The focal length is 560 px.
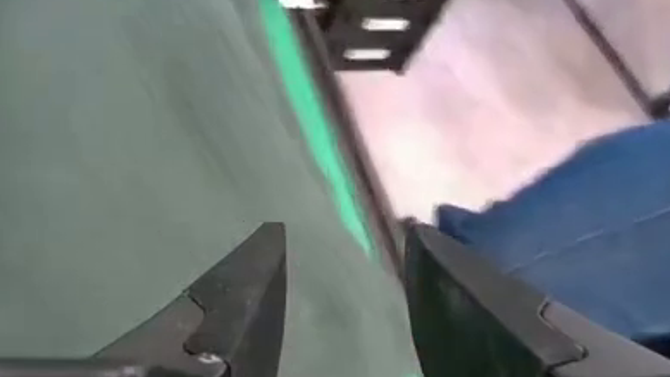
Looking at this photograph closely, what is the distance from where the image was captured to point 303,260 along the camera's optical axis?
0.19 m

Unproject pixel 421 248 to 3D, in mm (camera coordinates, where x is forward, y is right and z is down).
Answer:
(95, 14, 10)

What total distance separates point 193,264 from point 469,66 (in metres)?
1.74

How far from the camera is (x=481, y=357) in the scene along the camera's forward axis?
0.07 metres

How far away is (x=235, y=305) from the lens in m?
0.07

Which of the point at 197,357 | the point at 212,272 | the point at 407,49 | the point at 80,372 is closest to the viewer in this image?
the point at 80,372

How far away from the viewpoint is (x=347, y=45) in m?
0.56

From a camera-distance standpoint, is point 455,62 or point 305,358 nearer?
point 305,358

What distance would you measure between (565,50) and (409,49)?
164.8 centimetres

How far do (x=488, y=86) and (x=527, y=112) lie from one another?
0.474ft

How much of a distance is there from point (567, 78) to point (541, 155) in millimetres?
413

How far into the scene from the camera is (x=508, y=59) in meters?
1.90

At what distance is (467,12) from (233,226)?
6.348 feet

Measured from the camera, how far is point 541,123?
1786mm

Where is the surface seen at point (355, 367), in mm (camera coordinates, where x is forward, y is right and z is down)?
(178, 6, 55)

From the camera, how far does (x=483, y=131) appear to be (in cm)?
167.6

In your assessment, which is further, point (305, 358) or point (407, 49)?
point (407, 49)

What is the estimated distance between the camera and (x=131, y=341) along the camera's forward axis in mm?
62

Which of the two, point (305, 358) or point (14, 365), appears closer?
point (14, 365)

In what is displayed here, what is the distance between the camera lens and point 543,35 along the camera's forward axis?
6.695ft

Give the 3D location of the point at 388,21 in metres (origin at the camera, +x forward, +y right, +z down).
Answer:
(0.551, 0.052, -0.166)

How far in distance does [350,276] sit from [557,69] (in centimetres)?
197.3

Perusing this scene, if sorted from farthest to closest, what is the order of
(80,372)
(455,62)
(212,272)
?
(455,62), (212,272), (80,372)
